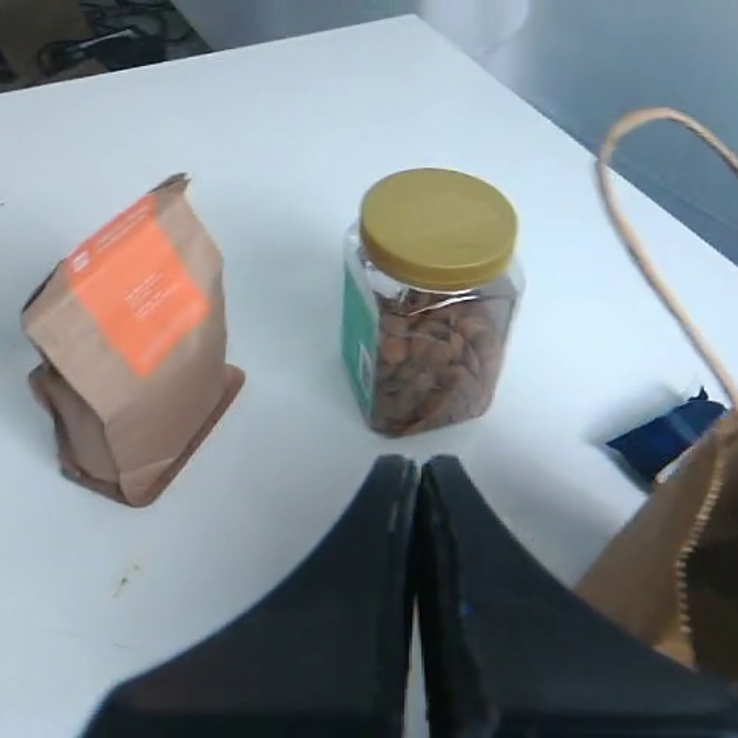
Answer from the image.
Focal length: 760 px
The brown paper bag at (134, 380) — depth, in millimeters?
Looks like 421 millimeters.
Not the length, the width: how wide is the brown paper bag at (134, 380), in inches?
Close to 4.7 inches.
